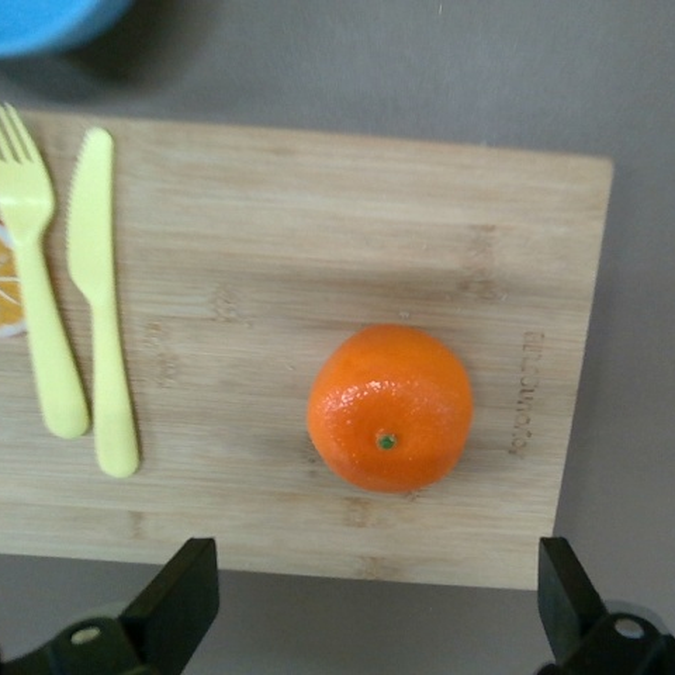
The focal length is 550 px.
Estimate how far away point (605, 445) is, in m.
0.301
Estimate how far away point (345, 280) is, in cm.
26.3
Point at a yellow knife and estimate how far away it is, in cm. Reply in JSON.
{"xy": [92, 260], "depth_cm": 25.7}
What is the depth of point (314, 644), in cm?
33.8
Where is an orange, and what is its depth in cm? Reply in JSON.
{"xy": [388, 415], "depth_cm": 22.2}
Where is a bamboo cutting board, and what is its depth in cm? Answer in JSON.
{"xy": [266, 242], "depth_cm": 25.8}
